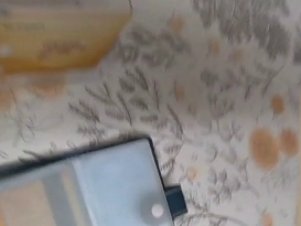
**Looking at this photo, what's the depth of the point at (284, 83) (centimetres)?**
Approx. 45.7 centimeters

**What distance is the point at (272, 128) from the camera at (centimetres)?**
Approx. 42.7 centimeters

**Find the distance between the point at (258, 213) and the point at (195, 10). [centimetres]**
Approx. 19.2 centimeters

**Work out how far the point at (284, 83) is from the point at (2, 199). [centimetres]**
Approx. 32.0 centimeters

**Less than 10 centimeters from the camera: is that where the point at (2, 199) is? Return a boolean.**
False

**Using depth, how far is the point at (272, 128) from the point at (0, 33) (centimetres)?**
Approx. 28.6 centimeters

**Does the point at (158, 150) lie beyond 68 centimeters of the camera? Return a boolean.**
False

